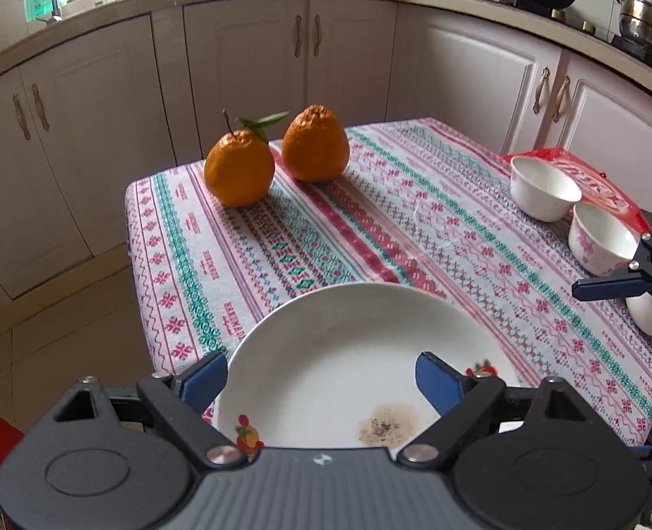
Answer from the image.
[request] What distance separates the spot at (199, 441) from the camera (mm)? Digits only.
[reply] 61
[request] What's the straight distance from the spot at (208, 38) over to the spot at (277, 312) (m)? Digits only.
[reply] 0.881
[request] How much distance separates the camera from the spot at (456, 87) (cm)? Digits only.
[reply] 93.1
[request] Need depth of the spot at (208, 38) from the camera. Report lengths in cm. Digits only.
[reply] 72.4
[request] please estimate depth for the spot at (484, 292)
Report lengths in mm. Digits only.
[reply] 294
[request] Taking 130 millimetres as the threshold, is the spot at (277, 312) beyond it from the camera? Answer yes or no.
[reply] yes
